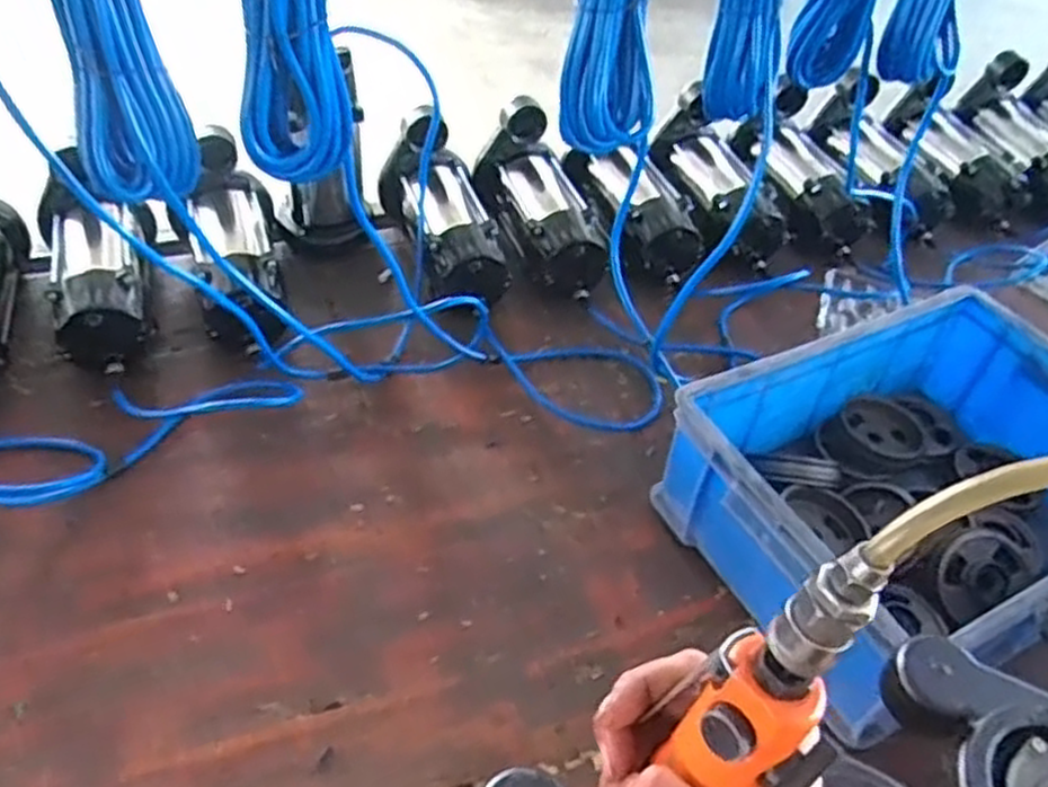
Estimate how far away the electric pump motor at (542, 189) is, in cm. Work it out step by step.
Edge pixels: (499, 117), (588, 298)
Real span ≈ 25.4 cm
Span in the image = sqrt((588 - 499)^2 + (298 - 117)^2) = 202 px
Focal length ≈ 850 px
Distance from the camera = focal length * real span / span in the image = 850 * 25.4 / 202 = 106.9 cm
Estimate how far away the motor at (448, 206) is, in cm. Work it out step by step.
Edge pixels: (403, 117), (495, 304)
Real span ≈ 25.1 cm
Span in the image = sqrt((495 - 403)^2 + (304 - 117)^2) = 208 px
Distance from the camera = focal length * real span / span in the image = 850 * 25.1 / 208 = 102.6 cm
